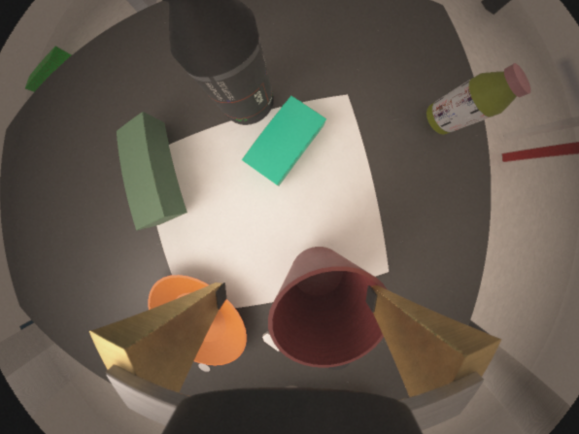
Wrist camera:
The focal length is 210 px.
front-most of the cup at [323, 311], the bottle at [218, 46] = bottle
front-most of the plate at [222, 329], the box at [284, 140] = box
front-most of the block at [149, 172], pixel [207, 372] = block at [149, 172]
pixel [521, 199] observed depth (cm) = 92.3
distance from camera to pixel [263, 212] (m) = 0.233
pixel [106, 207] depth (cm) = 24.1
